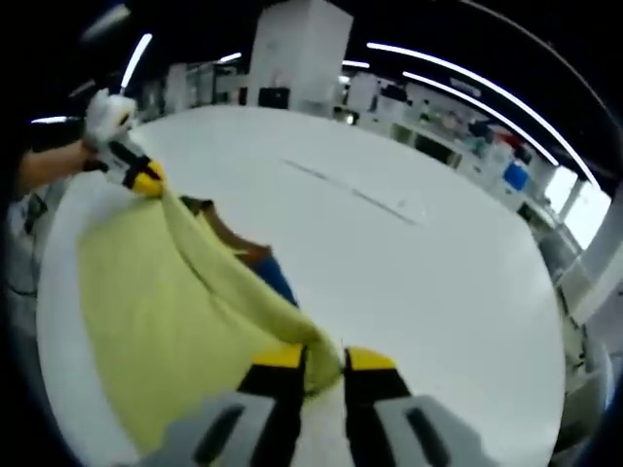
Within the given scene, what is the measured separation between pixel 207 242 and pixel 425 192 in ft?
1.419

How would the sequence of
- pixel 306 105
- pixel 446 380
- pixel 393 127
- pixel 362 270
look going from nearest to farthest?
pixel 446 380, pixel 362 270, pixel 393 127, pixel 306 105

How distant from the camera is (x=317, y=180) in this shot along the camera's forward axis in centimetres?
33.9

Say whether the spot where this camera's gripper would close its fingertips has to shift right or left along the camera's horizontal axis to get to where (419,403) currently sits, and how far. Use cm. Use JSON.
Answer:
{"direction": "right", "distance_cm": 2.4}

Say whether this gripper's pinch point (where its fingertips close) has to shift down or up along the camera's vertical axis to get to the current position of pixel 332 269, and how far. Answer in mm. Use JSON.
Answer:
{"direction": "up", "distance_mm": 37}

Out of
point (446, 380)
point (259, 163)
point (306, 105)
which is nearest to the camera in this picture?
point (446, 380)

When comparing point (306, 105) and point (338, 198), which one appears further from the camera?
point (306, 105)

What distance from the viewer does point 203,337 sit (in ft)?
0.377

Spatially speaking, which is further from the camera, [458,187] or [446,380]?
[458,187]

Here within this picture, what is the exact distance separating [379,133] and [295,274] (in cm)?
221.9

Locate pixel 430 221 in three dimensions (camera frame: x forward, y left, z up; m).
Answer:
(0.312, -0.189, 0.053)

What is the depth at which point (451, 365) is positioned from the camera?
14.2 cm

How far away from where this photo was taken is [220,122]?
665 millimetres

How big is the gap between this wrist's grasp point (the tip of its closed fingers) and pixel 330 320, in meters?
0.038

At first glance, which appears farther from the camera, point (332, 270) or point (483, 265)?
point (483, 265)

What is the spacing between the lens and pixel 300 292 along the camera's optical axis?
180mm

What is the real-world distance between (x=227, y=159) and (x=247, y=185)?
14.1 cm

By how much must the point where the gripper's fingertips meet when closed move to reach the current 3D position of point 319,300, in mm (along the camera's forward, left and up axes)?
(50, 12, 13)

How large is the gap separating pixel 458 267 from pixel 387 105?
2262mm

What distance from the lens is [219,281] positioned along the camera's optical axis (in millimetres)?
144

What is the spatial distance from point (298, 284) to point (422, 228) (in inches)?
8.70

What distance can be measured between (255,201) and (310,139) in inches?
14.68

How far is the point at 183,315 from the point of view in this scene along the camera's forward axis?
0.397 feet

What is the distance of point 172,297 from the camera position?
0.129 meters

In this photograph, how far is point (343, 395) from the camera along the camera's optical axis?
12.1 centimetres

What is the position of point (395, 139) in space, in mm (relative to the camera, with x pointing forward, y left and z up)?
(1983, -867, 1294)

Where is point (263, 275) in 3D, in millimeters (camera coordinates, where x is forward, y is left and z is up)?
(177, 51, -21)
